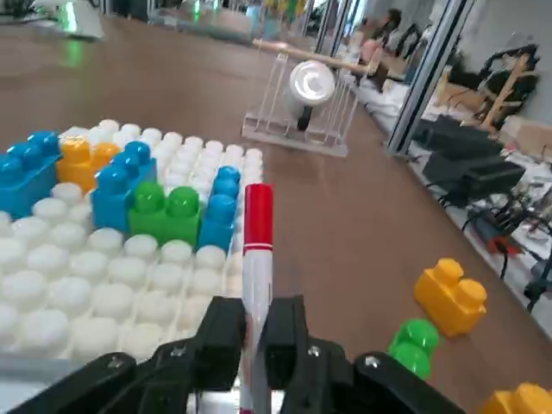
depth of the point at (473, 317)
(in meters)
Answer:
Somewhere near 0.332 meters.
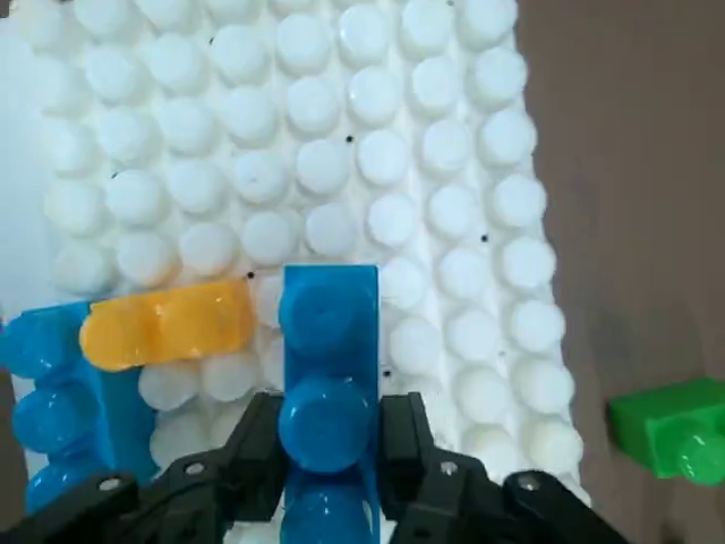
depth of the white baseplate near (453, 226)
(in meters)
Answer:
Somewhere near 0.219 meters.
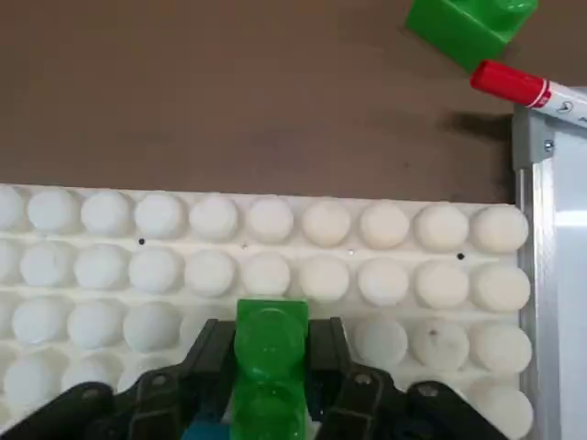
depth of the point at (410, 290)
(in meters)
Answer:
Somewhere near 0.191 meters.
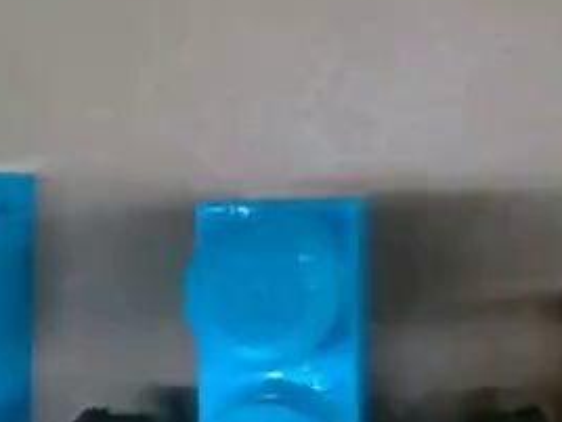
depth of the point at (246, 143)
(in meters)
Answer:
Somewhere near 0.192 meters.
